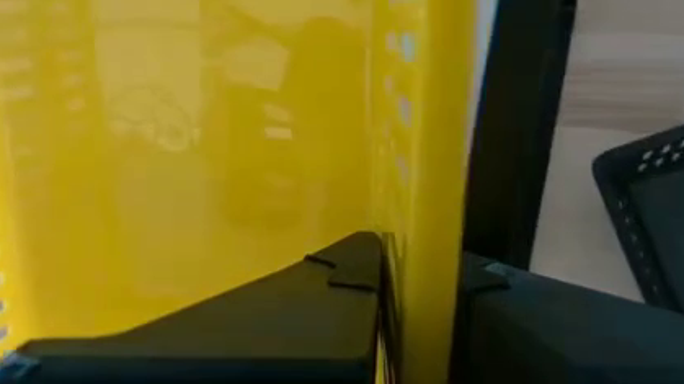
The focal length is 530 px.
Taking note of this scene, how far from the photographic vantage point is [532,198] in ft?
0.883

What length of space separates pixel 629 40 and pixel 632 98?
0.029 meters

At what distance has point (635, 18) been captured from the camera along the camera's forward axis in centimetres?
25.4

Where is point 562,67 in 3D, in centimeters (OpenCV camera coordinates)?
(11.1, -6.3, 26.5)

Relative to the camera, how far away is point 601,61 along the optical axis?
0.259 meters

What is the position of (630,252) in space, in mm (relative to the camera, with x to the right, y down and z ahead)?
(122, 25, 226)

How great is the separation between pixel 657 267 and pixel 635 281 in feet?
0.038

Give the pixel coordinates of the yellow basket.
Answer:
[425, 146]

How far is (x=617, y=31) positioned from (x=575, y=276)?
12.2 cm

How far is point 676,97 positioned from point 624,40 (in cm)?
3.6

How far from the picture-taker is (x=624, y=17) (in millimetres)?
256

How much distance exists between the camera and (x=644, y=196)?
0.828 ft

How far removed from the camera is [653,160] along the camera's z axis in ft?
0.772

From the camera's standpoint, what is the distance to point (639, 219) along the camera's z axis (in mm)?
252

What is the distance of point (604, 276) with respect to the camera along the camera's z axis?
10.19 inches
